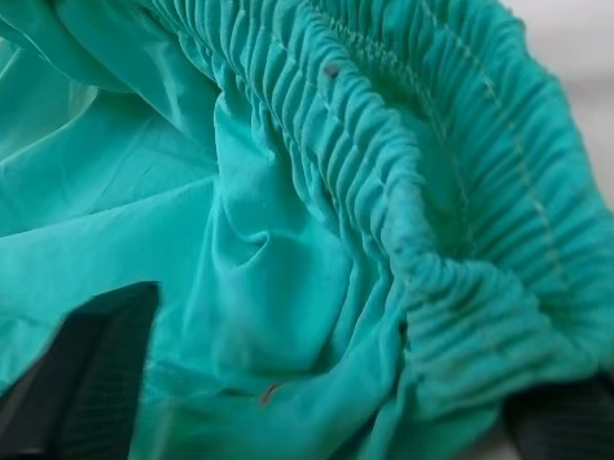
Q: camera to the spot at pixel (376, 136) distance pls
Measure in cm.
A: Looks like 7 cm.
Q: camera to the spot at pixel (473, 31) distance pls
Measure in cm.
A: Looks like 8 cm.
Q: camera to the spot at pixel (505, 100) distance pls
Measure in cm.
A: Looks like 7 cm.
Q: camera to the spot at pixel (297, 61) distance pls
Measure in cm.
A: Looks like 8 cm.
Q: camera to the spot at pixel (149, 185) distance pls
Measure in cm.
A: Looks like 14 cm.
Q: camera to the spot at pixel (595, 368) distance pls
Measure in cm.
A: Looks like 6 cm.
